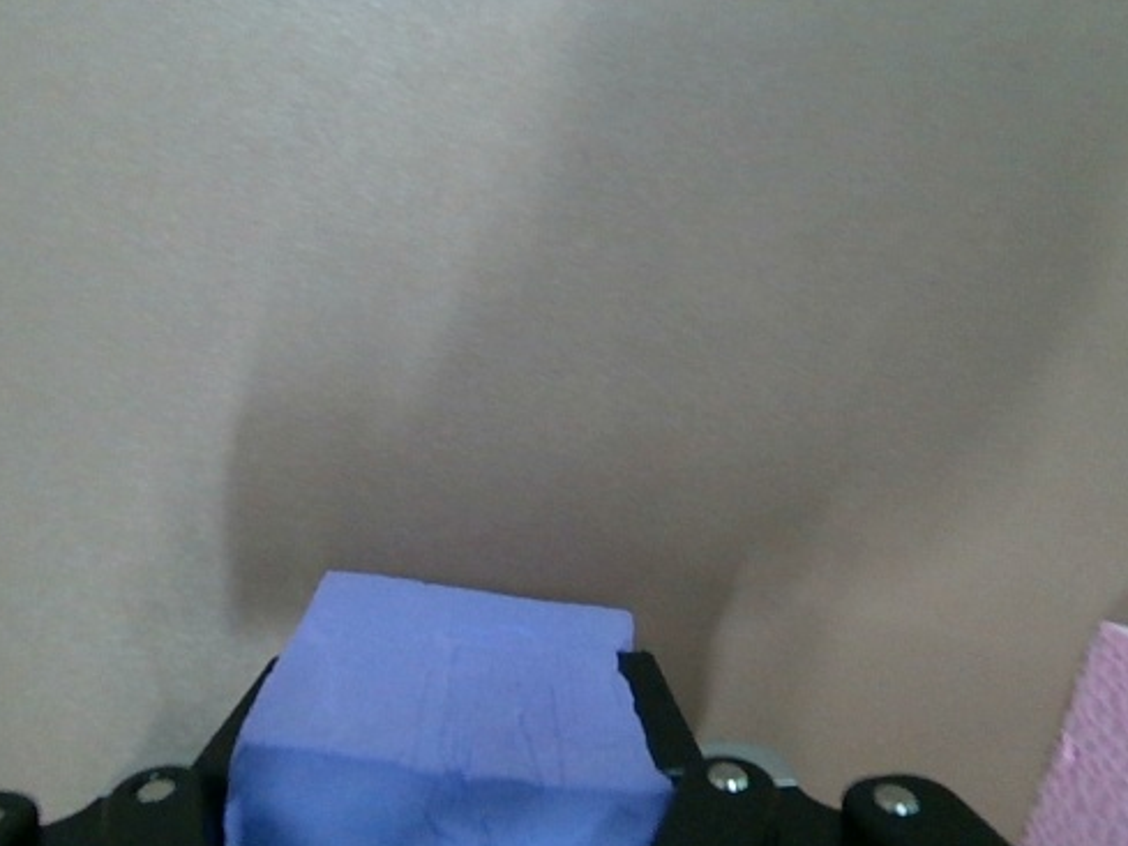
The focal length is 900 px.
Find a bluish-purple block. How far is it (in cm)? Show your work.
Pixel: (441, 754)
Opposite edges: (238, 742), (644, 742)
Size in the image = 644 − 238 = 406 px
Real size ≈ 5.7 cm
Depth = focal length × real size / size in the image = 900 × 5.7 / 406 = 12.6 cm
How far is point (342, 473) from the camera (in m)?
0.165
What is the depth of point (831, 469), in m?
0.171
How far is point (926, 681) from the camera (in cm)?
17.7
